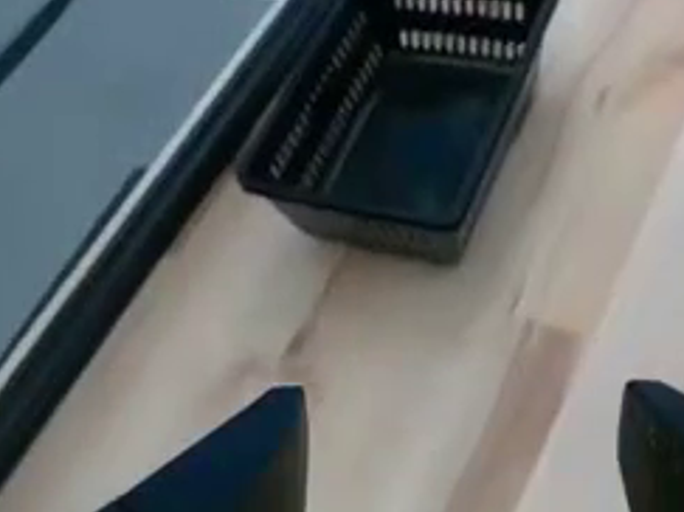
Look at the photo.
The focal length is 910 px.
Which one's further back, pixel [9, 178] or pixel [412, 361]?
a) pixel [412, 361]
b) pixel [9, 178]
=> b
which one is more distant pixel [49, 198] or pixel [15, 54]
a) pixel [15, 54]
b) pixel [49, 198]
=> a
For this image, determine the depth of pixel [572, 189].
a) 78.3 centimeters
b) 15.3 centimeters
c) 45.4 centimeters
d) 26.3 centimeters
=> c
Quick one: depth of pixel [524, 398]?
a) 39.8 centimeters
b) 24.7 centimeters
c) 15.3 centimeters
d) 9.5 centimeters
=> a
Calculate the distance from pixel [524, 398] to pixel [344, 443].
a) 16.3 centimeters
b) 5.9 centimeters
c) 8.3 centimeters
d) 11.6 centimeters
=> c
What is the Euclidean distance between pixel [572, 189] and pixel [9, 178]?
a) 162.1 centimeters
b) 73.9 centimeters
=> a
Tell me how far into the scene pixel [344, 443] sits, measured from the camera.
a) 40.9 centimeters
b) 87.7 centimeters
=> a
